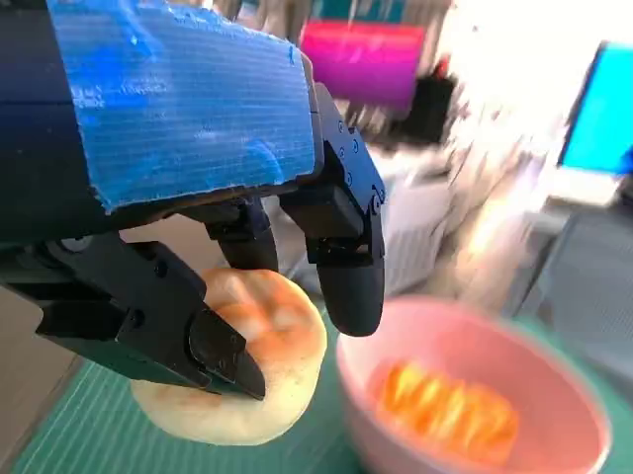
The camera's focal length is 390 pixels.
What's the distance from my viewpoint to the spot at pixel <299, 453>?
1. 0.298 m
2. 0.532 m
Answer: 1
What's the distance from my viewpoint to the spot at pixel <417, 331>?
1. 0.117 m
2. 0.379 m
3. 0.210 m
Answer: 2
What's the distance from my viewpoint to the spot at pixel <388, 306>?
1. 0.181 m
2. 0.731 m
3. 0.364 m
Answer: 3
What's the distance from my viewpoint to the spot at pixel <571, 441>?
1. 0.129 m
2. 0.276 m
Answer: 2
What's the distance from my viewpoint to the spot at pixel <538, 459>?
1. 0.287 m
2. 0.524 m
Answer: 1
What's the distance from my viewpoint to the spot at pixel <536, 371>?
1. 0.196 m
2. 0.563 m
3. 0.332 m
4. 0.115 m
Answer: 3
